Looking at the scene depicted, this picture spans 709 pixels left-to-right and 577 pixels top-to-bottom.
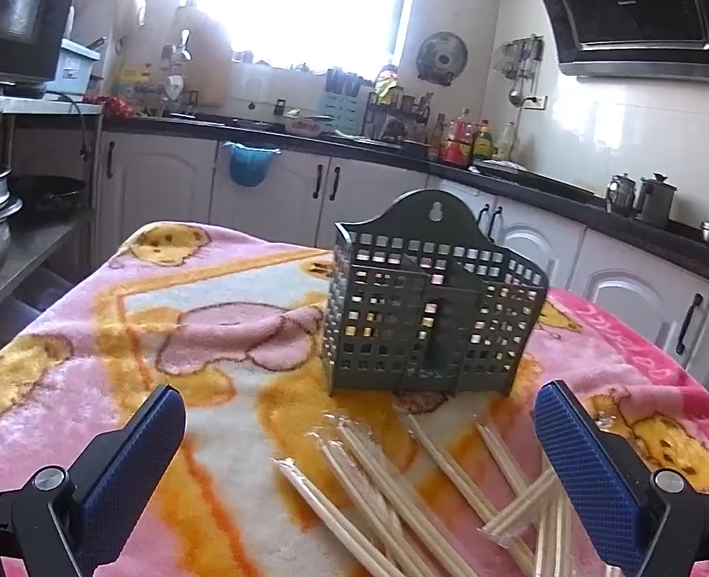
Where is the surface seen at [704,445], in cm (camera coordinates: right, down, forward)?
(35.8, 16.5, 30.8)

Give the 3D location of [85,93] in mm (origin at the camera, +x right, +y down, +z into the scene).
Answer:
(-900, -642, 1115)

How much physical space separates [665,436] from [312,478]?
348mm

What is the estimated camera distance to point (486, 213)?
1.32 metres

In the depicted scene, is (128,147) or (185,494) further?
(128,147)

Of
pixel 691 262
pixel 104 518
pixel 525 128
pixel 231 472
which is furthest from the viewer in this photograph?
pixel 525 128

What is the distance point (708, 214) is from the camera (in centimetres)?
102.2

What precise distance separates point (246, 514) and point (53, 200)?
114.4cm

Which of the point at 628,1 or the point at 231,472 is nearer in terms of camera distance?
the point at 231,472

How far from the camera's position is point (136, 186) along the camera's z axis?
1.31 metres

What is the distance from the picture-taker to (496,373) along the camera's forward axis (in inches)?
14.45

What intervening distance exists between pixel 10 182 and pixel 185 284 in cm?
108.1

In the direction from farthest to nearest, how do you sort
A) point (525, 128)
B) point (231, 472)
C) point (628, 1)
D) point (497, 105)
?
point (497, 105), point (525, 128), point (628, 1), point (231, 472)

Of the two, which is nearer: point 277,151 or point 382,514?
point 382,514

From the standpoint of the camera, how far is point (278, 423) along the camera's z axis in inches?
11.21

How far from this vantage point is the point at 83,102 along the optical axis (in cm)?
109.4

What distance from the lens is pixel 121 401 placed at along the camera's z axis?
10.38 inches

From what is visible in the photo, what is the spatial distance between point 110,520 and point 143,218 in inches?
59.03

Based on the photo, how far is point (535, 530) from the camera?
21.3 centimetres

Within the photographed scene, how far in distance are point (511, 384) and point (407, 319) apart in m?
0.13

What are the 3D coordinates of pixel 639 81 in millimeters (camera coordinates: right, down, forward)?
(1102, -785, 1239)

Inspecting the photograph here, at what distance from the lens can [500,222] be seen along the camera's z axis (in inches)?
49.95

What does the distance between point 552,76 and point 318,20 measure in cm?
118.8
